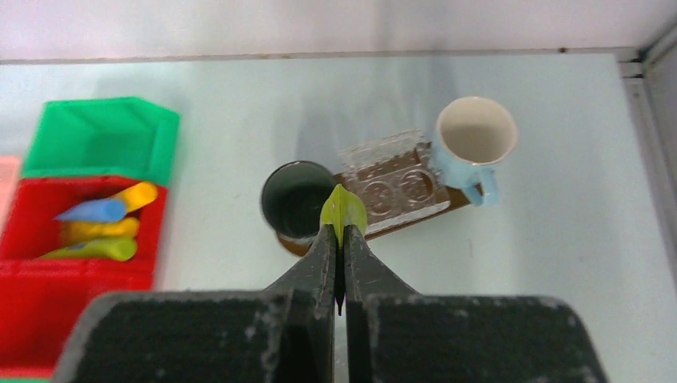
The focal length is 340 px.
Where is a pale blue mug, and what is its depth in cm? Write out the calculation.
Location: (476, 131)
Endpoints: (458, 188), (487, 99)
Apparent size = √((487 - 458)² + (188 - 99)²) = 94 px
True size ≈ 10.5 cm
Distance from the camera = focal length × true size / apparent size = 340 × 10.5 / 94 = 38.0 cm
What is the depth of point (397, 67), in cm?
55.9
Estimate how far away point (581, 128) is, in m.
0.497
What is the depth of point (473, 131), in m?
0.409
